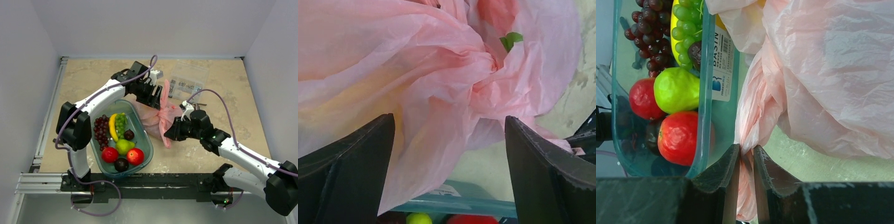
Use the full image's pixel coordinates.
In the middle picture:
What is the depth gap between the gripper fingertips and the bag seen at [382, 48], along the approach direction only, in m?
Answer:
0.022 m
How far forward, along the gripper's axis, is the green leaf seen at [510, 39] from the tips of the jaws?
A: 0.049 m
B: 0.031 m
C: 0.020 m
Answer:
A
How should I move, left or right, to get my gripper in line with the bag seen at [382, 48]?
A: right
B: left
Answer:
B
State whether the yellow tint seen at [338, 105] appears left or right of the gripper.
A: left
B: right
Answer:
A
